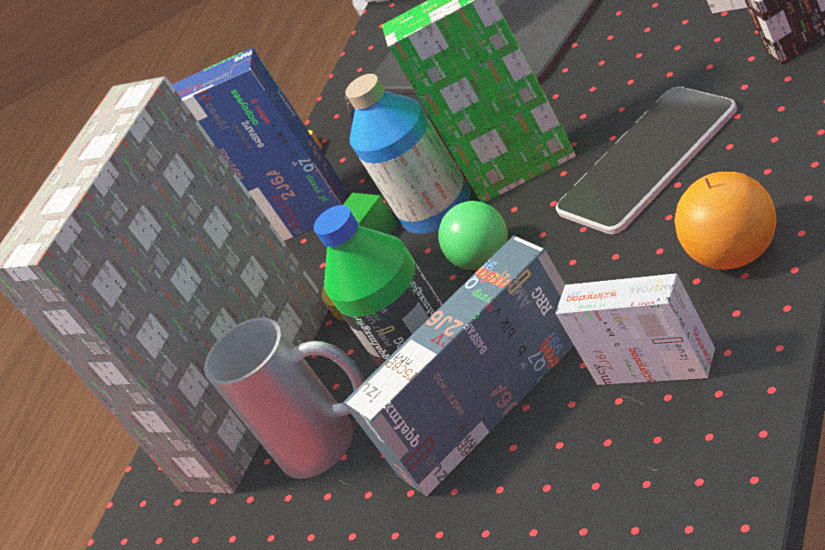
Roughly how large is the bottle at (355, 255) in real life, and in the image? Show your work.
Real size ≈ 11.3 cm
Endpoints: (324, 211), (412, 334)
Size in pixels = √((412 − 324)² + (334 − 211)²) = 151 px
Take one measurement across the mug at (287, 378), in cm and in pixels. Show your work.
Real size ≈ 12.7 cm
Endpoints: (242, 322), (346, 449)
Size in pixels = √((346 − 242)² + (449 − 322)²) = 164 px
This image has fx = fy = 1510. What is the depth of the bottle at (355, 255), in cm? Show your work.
Distance = focal length × real size ÷ size in pixels = 1510 × 11.3 ÷ 151 = 113.0 cm
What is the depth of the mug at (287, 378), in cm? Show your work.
Distance = focal length × real size ÷ size in pixels = 1510 × 12.7 ÷ 164 = 116.9 cm
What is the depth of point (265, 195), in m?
1.389
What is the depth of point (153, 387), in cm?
112.9
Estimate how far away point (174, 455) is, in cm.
118.5
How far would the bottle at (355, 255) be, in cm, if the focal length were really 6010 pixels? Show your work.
Distance = focal length × real size ÷ size in pixels = 6010 × 11.3 ÷ 151 = 449.8 cm
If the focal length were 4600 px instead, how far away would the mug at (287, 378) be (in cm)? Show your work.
Distance = focal length × real size ÷ size in pixels = 4600 × 12.7 ÷ 164 = 356.2 cm
